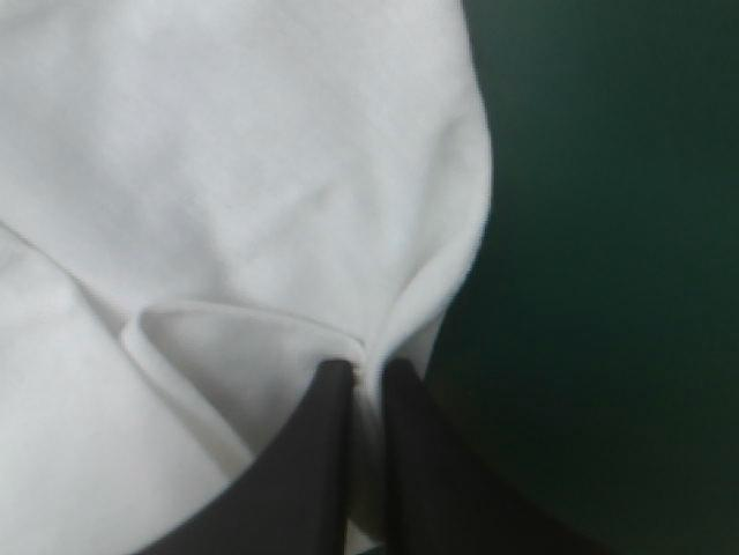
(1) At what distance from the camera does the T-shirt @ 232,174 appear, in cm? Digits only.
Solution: 11.0
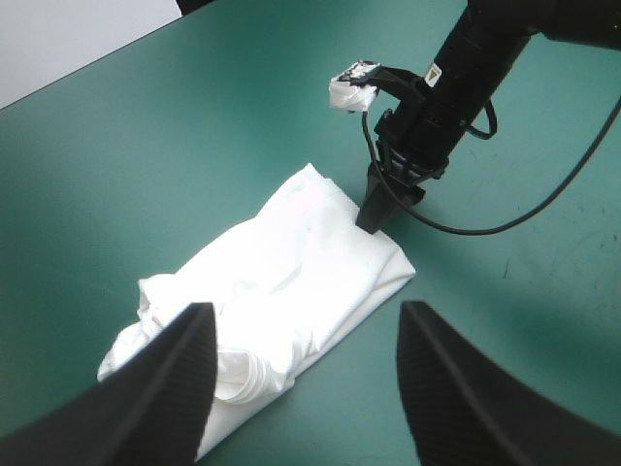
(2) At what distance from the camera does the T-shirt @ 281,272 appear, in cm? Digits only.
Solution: 47.4
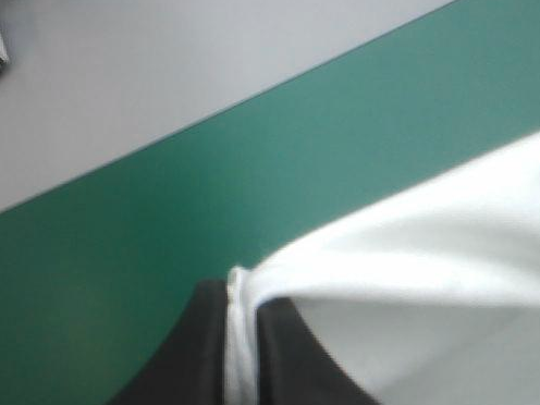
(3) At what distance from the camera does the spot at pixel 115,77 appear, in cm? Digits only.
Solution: 185.4
